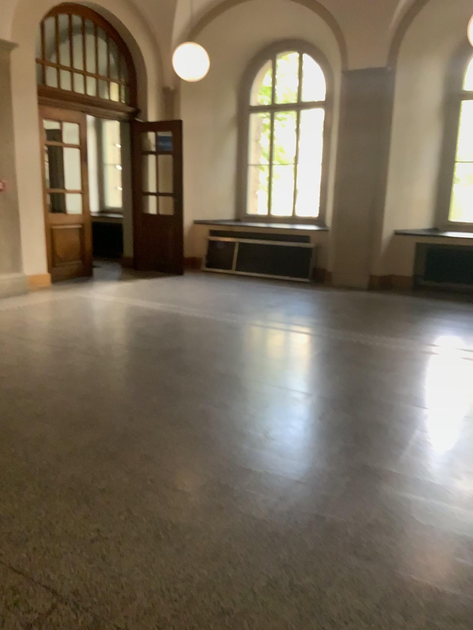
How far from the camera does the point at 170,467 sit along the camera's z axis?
112 inches

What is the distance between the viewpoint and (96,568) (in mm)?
2084

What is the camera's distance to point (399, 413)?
361cm

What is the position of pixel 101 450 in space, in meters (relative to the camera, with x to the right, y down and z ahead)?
(-0.76, 0.81, 3.01)

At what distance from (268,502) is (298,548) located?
1.17 feet

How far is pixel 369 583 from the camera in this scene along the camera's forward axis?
204 centimetres

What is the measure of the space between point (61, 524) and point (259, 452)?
1.14 meters

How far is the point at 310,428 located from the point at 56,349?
2552 mm

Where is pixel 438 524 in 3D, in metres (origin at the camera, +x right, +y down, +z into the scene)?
(0.93, 0.99, 2.42)

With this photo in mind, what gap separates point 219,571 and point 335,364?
108 inches

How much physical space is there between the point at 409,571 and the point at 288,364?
252cm

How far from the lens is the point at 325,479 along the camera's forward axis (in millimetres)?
2764

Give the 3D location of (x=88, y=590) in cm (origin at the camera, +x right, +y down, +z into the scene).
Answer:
(-55, 105, 197)

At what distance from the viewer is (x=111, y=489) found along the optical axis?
262 cm

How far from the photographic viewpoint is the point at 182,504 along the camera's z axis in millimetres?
2520

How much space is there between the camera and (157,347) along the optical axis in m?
4.86

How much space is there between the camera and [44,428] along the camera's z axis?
329 cm
